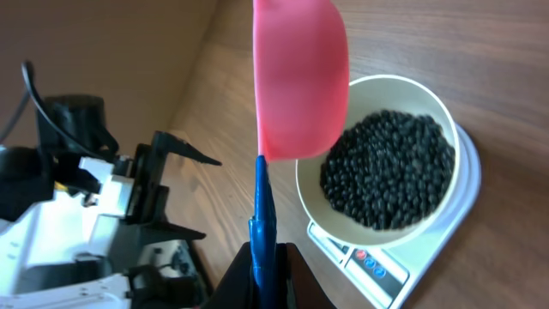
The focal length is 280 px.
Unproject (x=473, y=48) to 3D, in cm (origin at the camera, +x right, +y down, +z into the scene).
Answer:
(22.3, -11.7, 30.5)

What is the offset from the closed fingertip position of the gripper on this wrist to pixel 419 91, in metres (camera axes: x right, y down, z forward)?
(0.133, -0.091, 0.154)

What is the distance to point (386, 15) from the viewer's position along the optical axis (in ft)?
1.296

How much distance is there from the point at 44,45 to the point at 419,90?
2.877 ft

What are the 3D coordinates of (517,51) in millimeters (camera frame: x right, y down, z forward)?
(245, -103, 275)

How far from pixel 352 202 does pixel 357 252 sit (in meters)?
0.074

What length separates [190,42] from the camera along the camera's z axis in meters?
0.872

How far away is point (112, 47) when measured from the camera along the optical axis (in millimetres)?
778

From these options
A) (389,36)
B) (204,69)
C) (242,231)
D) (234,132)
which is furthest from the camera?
(204,69)

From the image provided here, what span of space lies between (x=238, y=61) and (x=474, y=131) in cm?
53.6

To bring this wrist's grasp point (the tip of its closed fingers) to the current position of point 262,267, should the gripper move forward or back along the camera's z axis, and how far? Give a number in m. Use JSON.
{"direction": "back", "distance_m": 0.024}

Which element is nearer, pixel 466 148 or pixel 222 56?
pixel 466 148

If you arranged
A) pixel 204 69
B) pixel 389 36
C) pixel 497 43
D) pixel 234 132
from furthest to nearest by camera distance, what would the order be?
1. pixel 204 69
2. pixel 234 132
3. pixel 389 36
4. pixel 497 43

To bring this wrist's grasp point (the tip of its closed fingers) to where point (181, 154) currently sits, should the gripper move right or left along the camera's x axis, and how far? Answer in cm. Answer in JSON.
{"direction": "left", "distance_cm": 11.2}

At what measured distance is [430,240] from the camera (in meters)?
0.281

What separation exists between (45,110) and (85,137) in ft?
0.158

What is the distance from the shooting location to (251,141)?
584 mm

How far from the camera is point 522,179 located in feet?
0.832

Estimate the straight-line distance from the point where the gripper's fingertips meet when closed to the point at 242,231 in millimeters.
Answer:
477

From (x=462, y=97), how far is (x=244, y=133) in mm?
407

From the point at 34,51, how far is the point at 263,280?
36.16 inches

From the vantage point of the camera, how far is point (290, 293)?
0.210ft

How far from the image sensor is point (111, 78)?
0.812m

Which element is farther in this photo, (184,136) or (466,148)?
(184,136)

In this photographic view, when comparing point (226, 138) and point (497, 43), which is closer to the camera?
point (497, 43)

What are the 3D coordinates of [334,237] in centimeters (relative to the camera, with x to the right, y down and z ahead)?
(6.1, 8.2, 27.2)

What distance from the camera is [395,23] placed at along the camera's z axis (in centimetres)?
38.2
